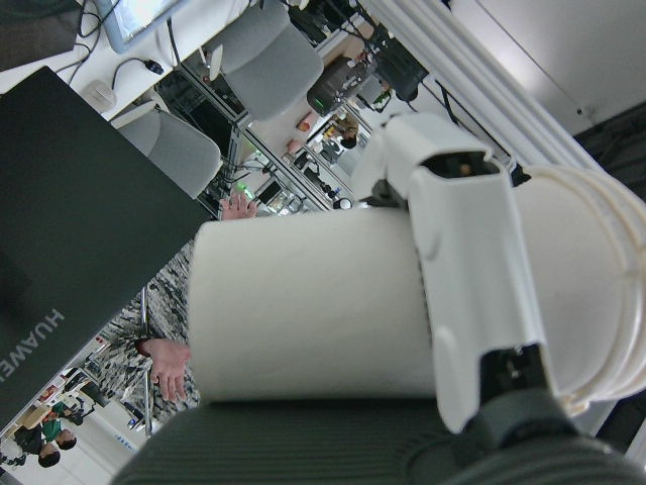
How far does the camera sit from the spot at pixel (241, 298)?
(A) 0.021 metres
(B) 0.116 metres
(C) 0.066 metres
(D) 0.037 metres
(B)
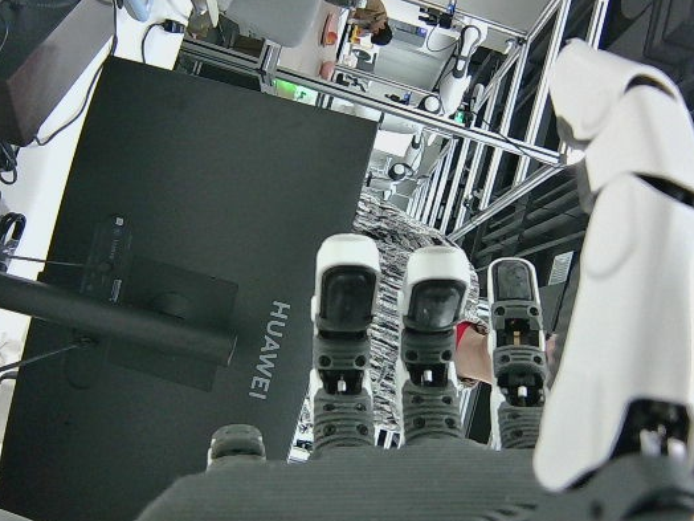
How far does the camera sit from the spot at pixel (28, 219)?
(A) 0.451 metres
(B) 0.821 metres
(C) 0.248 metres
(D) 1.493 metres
(B)
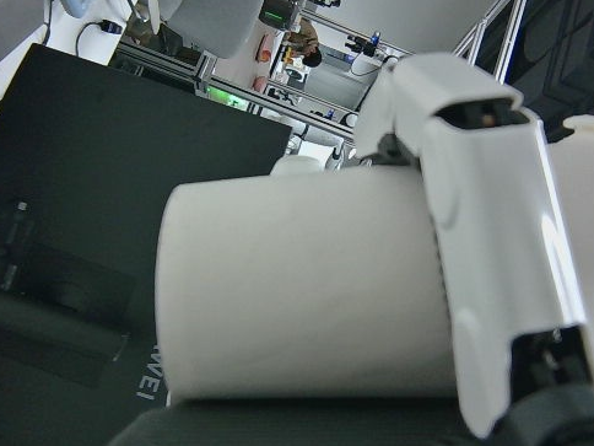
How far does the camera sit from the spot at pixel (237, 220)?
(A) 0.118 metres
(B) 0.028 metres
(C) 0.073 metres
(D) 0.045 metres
(A)
